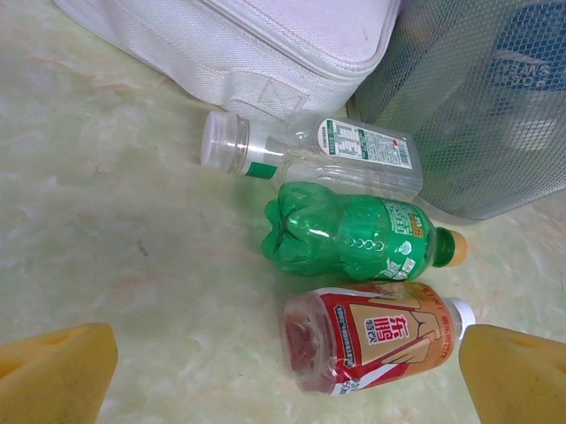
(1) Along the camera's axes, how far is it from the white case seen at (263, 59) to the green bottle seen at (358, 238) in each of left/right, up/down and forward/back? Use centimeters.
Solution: 6.0 centimeters to the right, 11.8 centimeters down, 1.4 centimeters back
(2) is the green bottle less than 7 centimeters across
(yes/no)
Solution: yes
